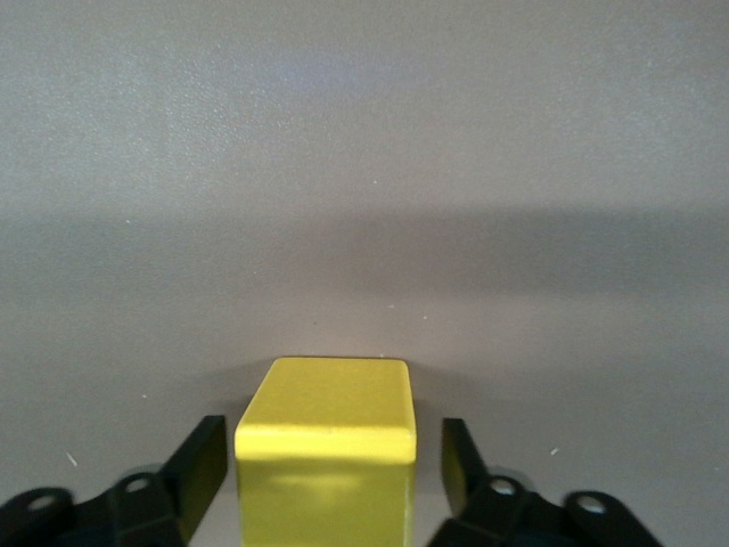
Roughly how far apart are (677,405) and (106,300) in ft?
0.71

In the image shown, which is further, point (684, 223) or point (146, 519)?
point (684, 223)

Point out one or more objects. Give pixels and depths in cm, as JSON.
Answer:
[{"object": "block", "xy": [325, 438], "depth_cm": 11.9}]

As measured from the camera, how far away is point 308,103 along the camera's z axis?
14.4 cm

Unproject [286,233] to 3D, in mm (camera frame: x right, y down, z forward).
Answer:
(-28, -15, 154)

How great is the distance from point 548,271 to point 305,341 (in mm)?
91

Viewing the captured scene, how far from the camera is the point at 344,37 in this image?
0.14m

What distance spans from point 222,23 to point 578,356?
0.549 feet

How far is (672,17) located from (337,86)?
107 mm

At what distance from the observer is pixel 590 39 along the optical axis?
5.45 inches

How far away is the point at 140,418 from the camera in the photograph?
17.1cm

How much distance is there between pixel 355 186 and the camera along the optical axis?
0.15 meters

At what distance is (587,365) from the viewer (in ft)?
0.53

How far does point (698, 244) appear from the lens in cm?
15.2

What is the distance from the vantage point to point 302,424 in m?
0.12

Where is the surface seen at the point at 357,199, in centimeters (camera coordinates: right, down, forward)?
(-0.3, -2.6, 15.1)

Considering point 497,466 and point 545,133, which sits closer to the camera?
point 545,133

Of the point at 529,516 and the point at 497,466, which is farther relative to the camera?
the point at 497,466
